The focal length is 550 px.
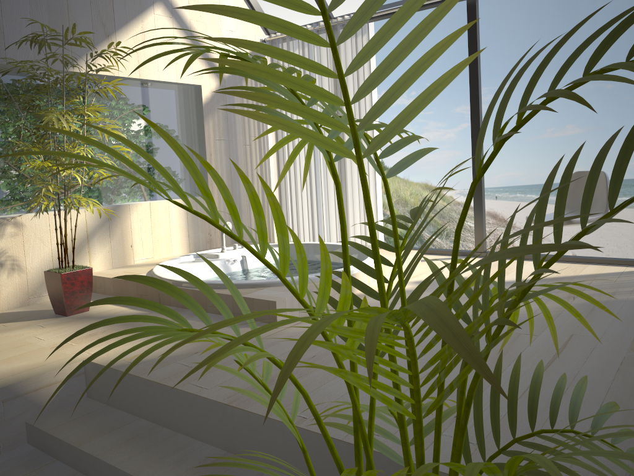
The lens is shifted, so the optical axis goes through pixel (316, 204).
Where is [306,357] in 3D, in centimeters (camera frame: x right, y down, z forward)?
(-5, 65, 233)

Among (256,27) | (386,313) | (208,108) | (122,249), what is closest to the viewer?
(386,313)

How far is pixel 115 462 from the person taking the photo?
189 cm

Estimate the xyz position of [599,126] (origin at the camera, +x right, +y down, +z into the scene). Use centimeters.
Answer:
(668, -186, 1295)

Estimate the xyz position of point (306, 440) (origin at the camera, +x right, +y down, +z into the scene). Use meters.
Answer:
(-0.03, 0.73, 1.69)

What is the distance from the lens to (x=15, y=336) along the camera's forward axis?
2.89m

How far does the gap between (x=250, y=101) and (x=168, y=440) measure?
3.74 meters

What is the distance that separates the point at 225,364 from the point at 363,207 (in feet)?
9.07

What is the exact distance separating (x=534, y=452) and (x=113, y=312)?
2540mm

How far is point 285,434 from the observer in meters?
1.75

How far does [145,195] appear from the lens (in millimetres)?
4384

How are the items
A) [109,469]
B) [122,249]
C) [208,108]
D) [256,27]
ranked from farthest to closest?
[256,27], [208,108], [122,249], [109,469]

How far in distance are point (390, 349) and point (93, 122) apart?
3.23m

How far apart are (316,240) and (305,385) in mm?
3254

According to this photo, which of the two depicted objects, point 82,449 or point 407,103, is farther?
point 407,103

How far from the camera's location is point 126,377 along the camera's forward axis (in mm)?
2259

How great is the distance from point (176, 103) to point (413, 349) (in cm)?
448

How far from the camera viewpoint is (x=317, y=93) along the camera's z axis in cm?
55

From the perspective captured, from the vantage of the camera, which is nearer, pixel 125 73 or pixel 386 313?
pixel 386 313

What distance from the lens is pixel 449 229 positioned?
46.9ft

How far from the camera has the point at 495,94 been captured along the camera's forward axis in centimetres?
58

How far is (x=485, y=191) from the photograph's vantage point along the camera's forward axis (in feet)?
46.1
